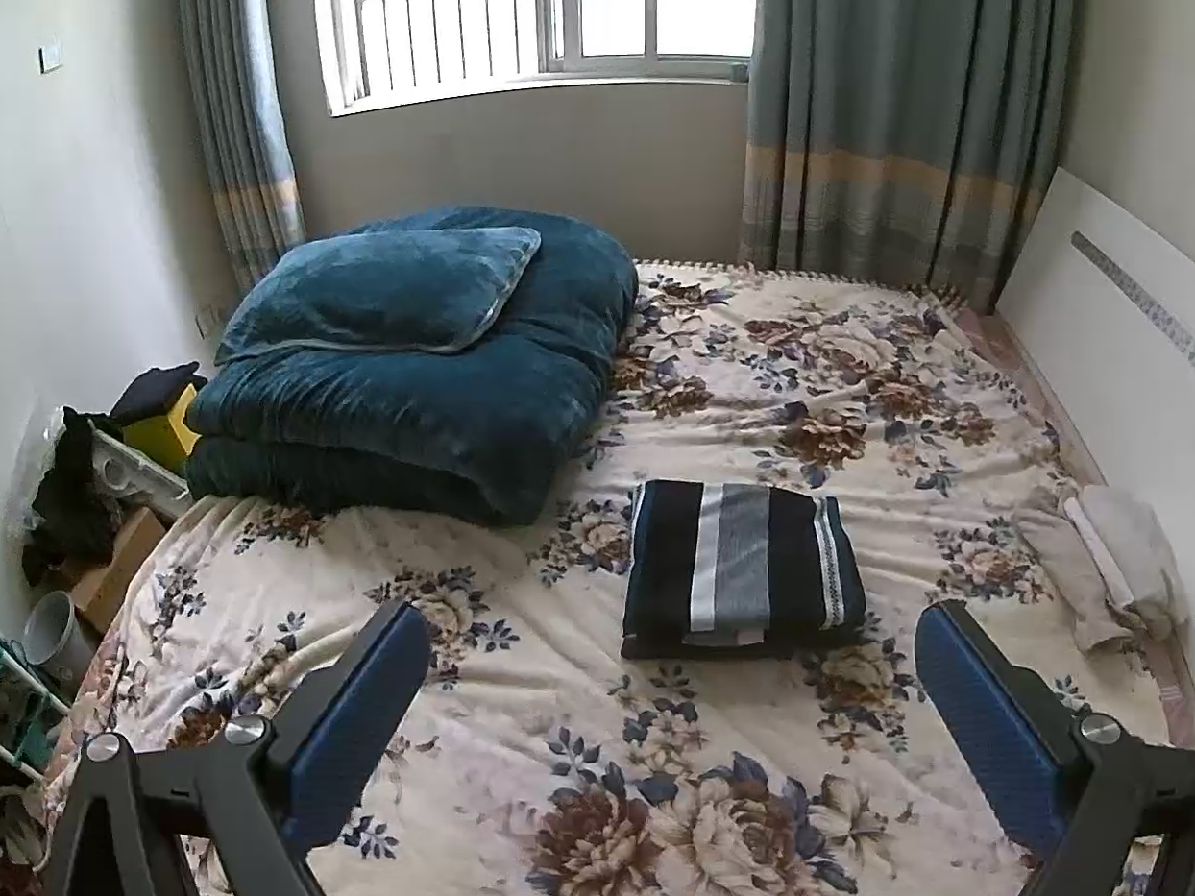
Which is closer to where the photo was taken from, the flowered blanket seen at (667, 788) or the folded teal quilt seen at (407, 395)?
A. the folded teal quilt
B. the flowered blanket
B
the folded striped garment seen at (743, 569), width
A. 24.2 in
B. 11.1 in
B
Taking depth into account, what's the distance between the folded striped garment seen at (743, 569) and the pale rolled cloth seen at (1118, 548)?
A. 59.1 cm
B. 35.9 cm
A
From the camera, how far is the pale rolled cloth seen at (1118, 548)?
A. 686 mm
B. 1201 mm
A
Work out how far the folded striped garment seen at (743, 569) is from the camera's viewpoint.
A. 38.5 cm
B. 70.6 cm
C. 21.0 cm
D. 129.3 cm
B
